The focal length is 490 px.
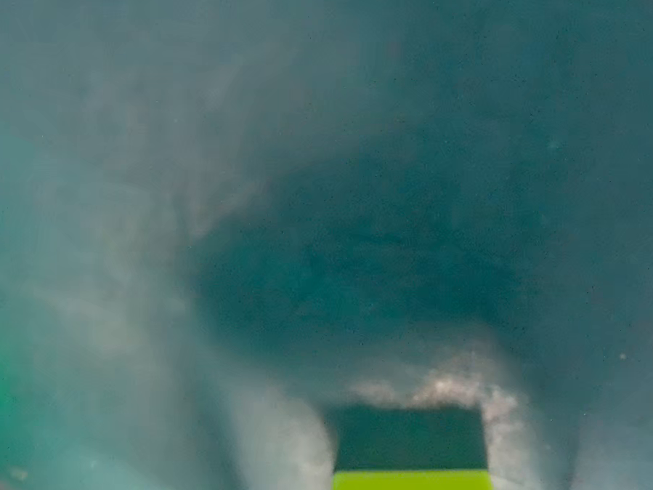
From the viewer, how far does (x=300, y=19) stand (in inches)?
2.67

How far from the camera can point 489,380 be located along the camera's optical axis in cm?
8.4

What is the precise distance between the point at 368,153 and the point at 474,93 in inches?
0.67

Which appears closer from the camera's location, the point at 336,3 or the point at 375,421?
the point at 336,3

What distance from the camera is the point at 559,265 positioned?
74 mm

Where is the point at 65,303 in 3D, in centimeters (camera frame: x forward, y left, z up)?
(8.9, 4.3, -1.0)

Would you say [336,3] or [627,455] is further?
[627,455]

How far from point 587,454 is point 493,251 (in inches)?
1.82

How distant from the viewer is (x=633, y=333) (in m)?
0.08

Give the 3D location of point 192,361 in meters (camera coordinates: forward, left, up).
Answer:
(0.090, 0.023, -0.020)

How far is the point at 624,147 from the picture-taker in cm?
6.7

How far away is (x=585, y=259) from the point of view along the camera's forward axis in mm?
73

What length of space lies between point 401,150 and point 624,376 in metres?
0.06

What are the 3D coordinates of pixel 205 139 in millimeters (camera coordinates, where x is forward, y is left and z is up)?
(75, 17, 14)

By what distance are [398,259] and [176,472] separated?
62 millimetres

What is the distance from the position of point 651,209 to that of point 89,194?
0.09 m

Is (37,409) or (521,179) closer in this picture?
(521,179)

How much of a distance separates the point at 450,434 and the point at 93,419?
0.07 m

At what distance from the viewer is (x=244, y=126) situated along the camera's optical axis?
0.242ft

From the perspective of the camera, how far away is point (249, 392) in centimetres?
9.1

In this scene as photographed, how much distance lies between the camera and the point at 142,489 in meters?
0.10
